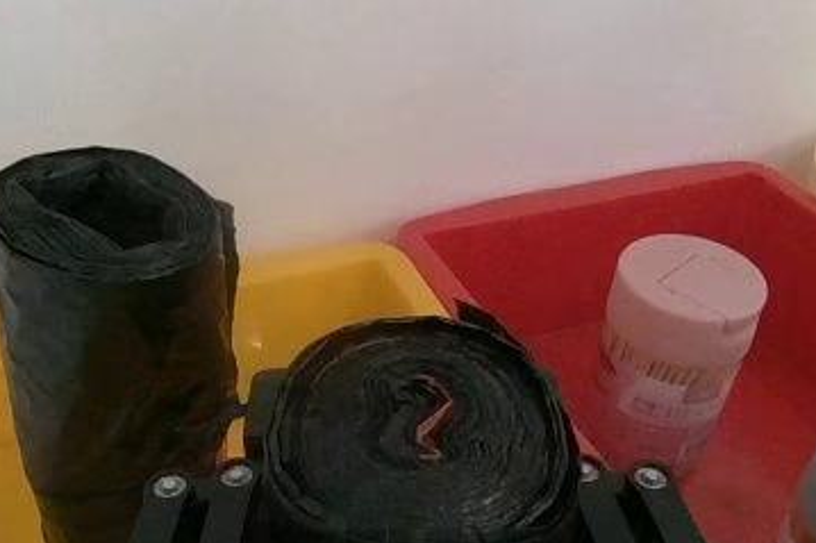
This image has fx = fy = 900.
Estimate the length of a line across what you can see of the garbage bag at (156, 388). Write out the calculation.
Physical span: about 4.9 cm
Edge pixels: (13, 412), (235, 376)
Span in the image = sqrt((235 - 13)^2 + (412 - 376)^2) = 225 px
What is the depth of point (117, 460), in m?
0.193
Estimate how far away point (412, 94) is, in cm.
34.2
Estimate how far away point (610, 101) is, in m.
0.379
